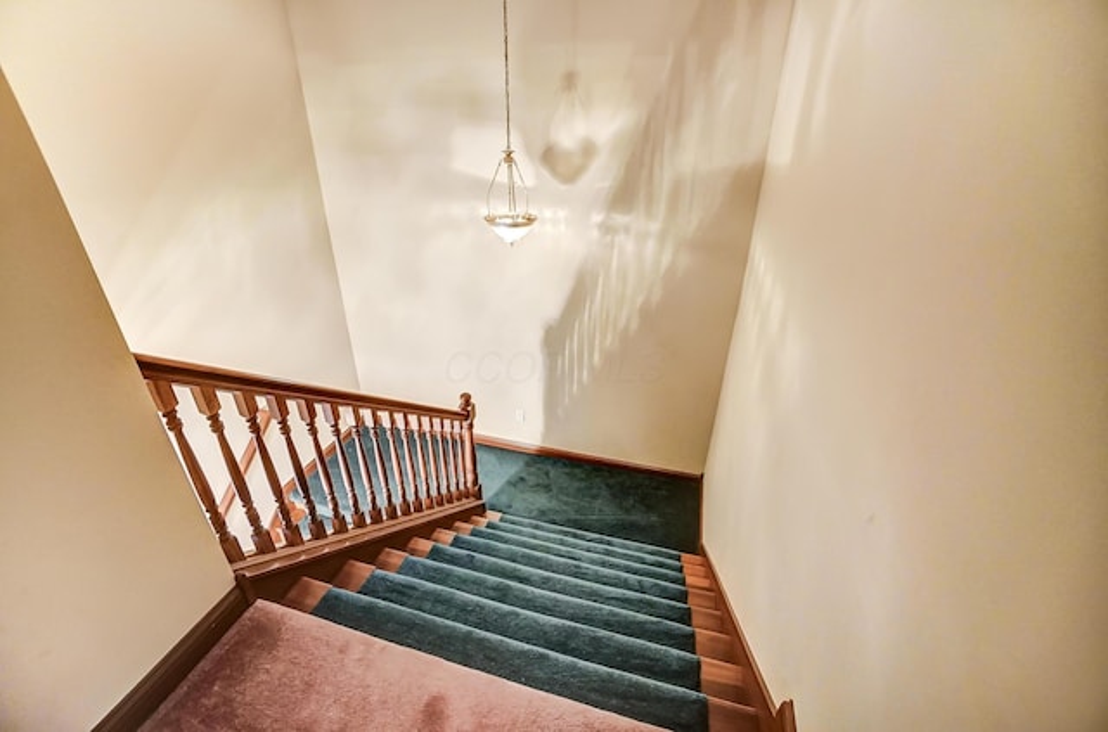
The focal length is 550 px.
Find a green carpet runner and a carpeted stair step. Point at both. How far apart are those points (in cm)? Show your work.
Green carpet runner: pixel (551, 603), depth ≈ 136.5 cm
Carpeted stair step: pixel (542, 604), depth ≈ 136.0 cm
Offset across the image ≈ 2.2 cm
Depth offset = 136.5 − 136.0 = 0.5 cm
Straight-line distance = √(offset across the image² + depth offset²) = √(2.2² + 0.5²) = 2.3 cm
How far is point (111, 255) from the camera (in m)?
1.56
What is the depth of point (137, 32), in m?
1.55
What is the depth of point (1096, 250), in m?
0.58
